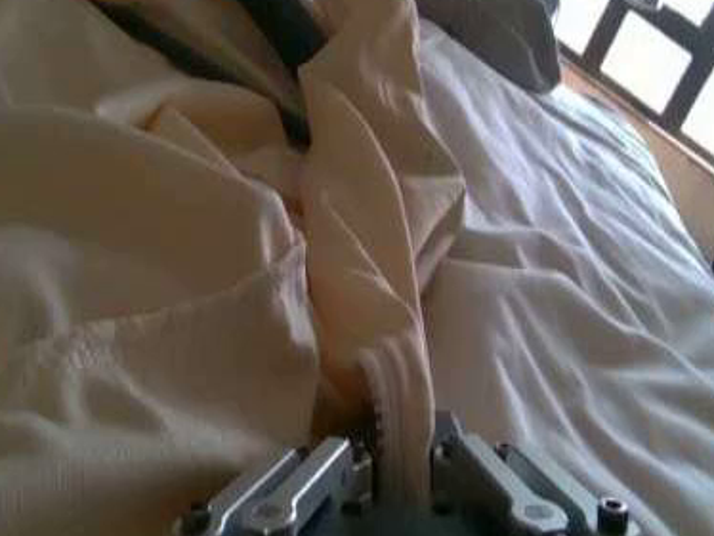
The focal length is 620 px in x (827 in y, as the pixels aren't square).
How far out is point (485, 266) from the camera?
34.7 centimetres

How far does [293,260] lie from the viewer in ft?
0.671

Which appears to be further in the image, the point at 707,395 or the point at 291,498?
the point at 707,395

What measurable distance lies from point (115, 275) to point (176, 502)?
69 mm

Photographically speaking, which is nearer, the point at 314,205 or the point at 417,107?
the point at 314,205

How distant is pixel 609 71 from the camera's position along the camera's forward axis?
4297 millimetres

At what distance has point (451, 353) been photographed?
0.905 ft

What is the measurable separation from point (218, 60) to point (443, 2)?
0.751m

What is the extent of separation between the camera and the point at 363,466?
16.6 centimetres

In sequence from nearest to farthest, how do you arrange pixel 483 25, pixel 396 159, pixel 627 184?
pixel 396 159 < pixel 627 184 < pixel 483 25

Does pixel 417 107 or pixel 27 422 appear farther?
pixel 417 107

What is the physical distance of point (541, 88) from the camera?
1120 millimetres

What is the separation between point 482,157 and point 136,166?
1.234 ft

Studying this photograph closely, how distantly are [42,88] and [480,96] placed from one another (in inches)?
21.60

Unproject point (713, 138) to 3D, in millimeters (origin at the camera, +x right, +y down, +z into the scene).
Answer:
(2451, -672, 4241)

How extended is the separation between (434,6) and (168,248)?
95.3cm

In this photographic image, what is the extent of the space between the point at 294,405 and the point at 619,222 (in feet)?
1.799

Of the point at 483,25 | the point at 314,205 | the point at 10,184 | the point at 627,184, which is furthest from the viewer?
the point at 483,25

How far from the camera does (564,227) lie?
52.4 centimetres

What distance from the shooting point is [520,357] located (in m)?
0.286

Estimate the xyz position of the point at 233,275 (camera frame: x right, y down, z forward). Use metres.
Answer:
(-0.041, 0.002, 0.206)

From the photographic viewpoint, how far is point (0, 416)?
0.145 metres

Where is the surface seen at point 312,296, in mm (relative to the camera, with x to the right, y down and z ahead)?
(-16, 7, 218)
